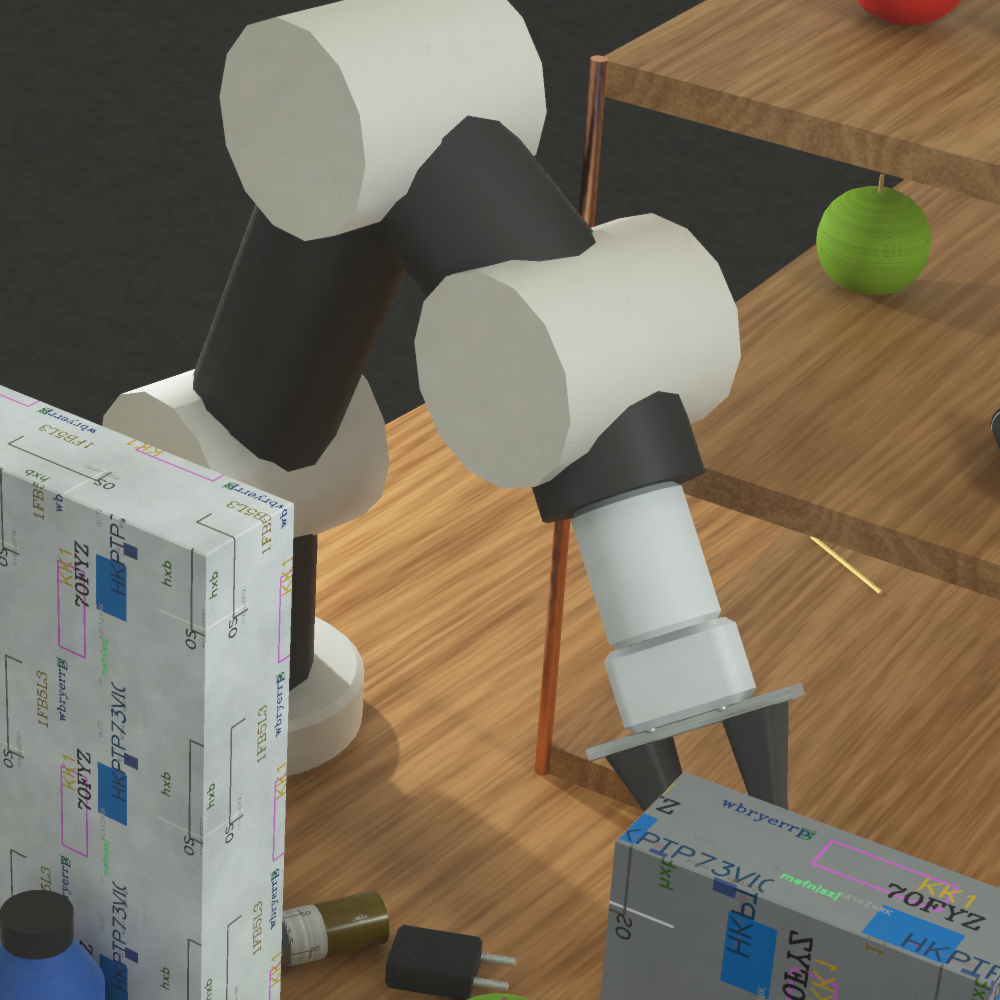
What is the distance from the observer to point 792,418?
144.7 cm

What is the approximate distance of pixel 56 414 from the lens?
1194 mm

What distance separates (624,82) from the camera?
1.335m

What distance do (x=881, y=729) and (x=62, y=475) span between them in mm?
565

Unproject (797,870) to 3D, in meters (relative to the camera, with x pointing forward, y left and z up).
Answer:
(1.122, -0.114, -0.142)

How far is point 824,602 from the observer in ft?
5.456

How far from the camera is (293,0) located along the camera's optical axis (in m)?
5.063

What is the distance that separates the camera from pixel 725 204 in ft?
14.387

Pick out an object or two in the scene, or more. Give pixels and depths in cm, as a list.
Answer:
- plug (440, 963): 135.5 cm
- battery (333, 928): 136.7 cm

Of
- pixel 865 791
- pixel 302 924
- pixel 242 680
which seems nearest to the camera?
pixel 242 680

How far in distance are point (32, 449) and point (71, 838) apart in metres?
0.168

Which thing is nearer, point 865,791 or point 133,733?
point 133,733

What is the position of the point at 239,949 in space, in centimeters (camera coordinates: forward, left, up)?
(121.8, 10.9, -18.8)

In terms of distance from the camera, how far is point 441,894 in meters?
1.429

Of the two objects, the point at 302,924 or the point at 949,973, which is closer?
the point at 949,973

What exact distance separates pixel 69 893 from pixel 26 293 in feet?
9.238

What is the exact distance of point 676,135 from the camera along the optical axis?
4.617 m

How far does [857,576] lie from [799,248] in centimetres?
261.2
